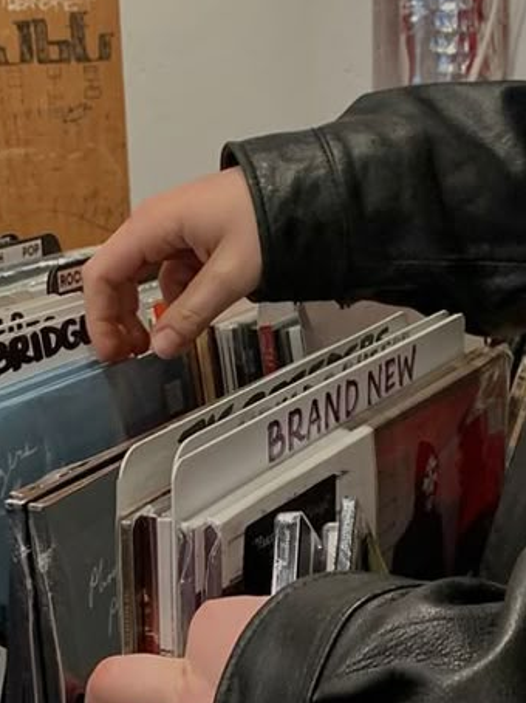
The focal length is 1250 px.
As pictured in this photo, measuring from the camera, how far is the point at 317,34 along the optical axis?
1.82 metres

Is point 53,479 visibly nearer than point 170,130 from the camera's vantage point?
Yes

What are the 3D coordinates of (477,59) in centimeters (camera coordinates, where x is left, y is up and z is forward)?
(-28, 38, 172)

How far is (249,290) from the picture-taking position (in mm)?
927

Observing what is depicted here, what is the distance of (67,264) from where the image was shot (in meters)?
1.11

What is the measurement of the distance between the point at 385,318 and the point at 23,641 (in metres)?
0.51

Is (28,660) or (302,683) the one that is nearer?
(302,683)

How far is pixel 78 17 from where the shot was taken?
1.92 metres

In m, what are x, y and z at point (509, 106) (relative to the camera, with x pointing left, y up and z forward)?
(-0.19, 0.18, 0.99)

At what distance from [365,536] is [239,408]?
0.12 metres

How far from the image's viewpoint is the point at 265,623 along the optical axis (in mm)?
528

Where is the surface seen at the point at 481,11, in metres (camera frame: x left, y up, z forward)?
(-0.28, 0.44, 1.71)

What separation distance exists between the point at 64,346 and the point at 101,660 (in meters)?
0.29

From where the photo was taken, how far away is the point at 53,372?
36.2 inches

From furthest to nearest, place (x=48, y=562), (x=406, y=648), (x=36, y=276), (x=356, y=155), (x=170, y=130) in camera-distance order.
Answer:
(x=170, y=130) > (x=36, y=276) > (x=356, y=155) > (x=48, y=562) > (x=406, y=648)

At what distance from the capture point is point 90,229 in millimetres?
1978

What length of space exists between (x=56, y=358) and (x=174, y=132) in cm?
105

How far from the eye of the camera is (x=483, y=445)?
104 centimetres

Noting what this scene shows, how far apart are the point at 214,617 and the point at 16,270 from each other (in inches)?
27.4

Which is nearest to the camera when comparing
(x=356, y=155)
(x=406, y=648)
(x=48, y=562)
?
(x=406, y=648)

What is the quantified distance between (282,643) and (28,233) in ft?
5.17

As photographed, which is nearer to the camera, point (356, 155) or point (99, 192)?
point (356, 155)

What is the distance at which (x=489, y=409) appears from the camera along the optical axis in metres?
1.04
